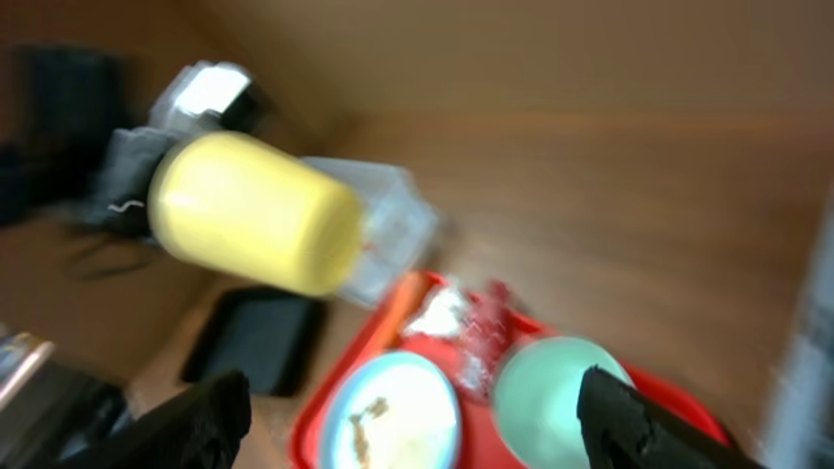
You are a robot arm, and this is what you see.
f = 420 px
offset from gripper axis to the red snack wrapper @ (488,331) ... 8.0cm right, then 21.9cm down
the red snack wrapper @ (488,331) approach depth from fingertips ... 30.5cm
